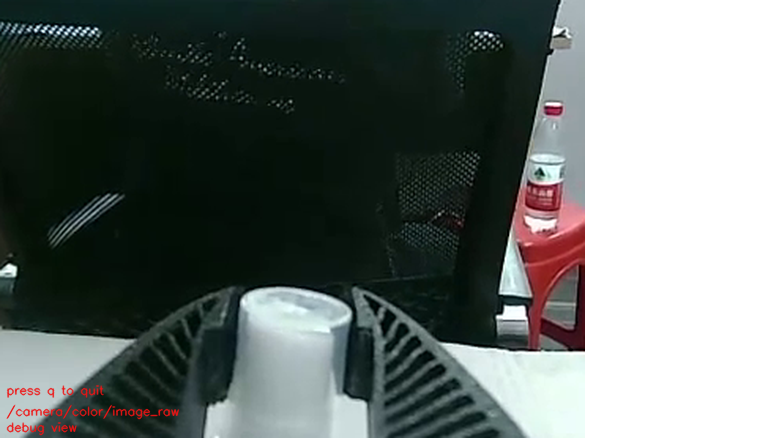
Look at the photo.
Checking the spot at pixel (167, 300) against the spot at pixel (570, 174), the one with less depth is the spot at pixel (167, 300).
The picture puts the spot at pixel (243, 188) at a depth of 54 cm.
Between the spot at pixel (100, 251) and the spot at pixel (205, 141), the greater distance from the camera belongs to the spot at pixel (100, 251).
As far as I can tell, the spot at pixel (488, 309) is 57 cm from the camera.
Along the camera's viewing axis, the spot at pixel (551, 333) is 126 cm out.
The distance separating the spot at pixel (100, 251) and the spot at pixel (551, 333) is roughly 93 cm.
